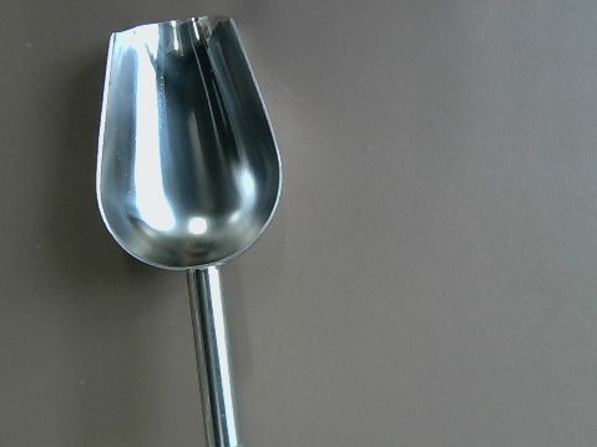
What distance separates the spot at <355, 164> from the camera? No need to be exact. 34 cm
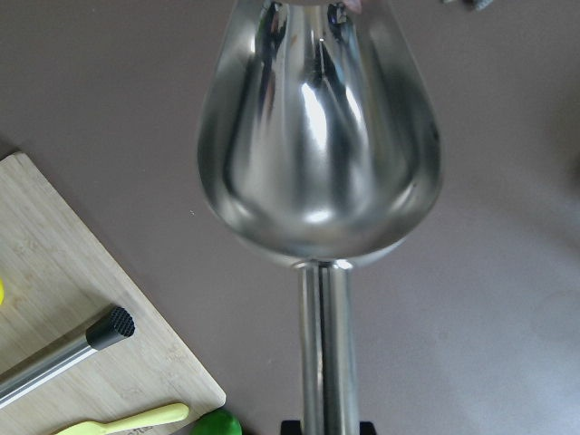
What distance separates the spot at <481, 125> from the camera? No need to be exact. 40 cm
